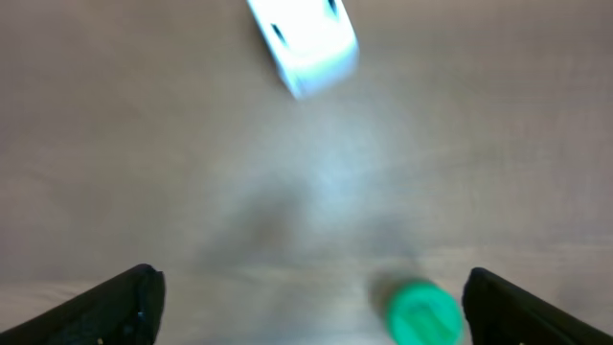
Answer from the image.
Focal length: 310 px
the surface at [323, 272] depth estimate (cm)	34.8
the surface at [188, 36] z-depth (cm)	37.0
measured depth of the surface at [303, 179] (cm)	35.7
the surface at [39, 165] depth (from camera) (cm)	35.0
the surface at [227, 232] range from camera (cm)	34.9
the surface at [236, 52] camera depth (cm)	36.9
